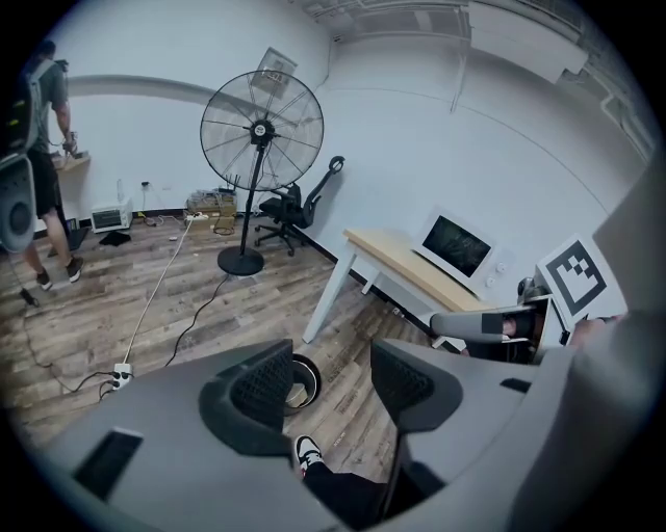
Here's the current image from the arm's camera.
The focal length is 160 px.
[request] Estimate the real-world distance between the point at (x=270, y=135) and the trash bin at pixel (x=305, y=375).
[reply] 56.2 inches.
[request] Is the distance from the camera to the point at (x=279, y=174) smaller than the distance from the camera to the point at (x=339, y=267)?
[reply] No.
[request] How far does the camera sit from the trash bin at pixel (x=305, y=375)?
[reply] 24.9 inches.
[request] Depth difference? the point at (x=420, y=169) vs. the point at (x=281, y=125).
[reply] 22.0 inches.
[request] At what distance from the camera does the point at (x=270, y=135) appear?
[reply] 33.6 inches.
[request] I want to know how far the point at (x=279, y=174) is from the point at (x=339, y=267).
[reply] 35.1 inches.
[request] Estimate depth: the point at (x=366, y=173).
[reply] 68.6 inches.
